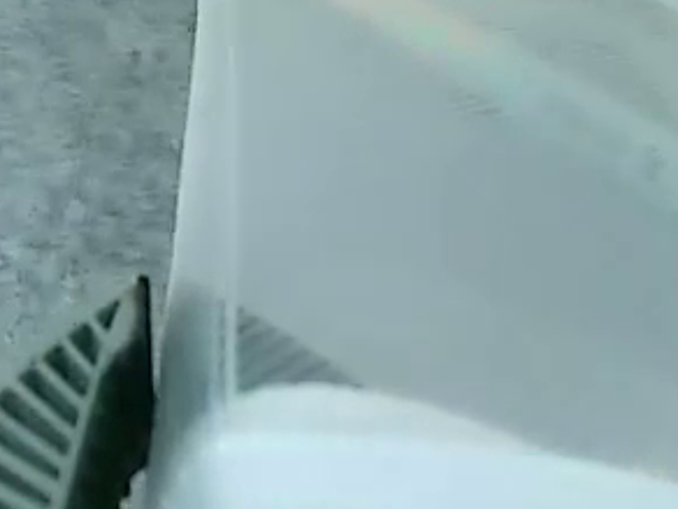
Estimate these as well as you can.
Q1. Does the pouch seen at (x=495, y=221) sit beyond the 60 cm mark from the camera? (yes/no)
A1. No.

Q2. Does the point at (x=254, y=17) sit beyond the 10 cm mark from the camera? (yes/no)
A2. Yes.

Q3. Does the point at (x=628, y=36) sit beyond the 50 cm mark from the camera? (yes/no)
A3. No.

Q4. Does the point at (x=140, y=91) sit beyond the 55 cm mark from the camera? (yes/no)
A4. No.

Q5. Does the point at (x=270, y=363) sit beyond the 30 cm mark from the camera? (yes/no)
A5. No.

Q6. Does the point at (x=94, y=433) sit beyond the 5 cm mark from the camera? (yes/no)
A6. Yes.

